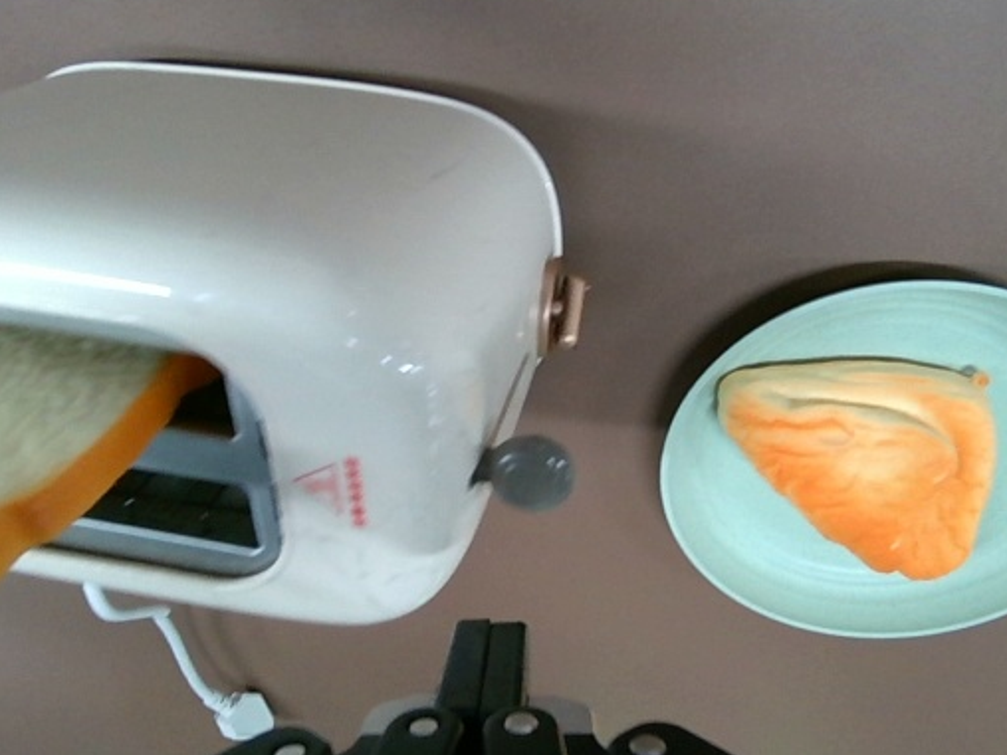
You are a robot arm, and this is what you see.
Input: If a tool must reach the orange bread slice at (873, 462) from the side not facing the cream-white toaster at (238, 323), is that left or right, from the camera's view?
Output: Right.
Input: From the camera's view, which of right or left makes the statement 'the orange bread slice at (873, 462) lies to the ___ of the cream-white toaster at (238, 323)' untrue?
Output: Left.
